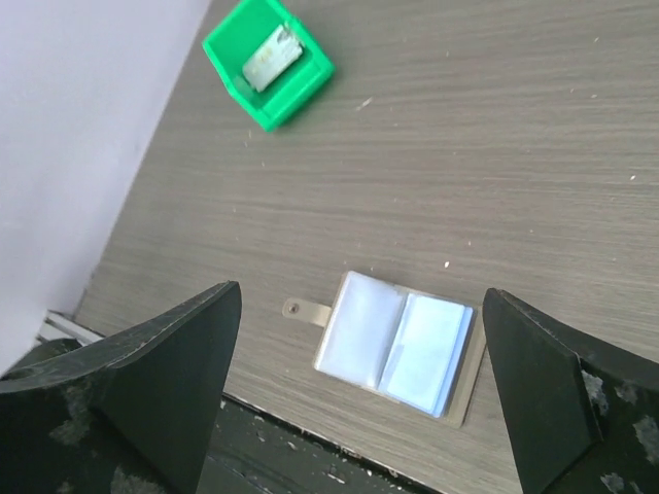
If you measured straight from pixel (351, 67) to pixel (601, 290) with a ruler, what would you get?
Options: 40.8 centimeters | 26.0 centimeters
40.8 centimeters
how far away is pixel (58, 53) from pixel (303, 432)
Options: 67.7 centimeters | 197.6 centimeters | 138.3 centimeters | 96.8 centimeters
67.7 centimeters
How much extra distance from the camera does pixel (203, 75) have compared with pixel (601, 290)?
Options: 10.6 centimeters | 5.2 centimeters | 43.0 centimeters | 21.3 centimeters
43.0 centimeters
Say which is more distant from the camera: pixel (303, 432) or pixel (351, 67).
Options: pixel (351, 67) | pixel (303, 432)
pixel (351, 67)
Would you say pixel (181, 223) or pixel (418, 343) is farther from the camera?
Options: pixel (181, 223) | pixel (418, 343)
pixel (181, 223)
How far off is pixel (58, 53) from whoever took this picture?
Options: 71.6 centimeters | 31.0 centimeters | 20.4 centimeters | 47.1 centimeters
71.6 centimeters
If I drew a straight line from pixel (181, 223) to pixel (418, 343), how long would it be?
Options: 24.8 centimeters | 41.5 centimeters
41.5 centimeters
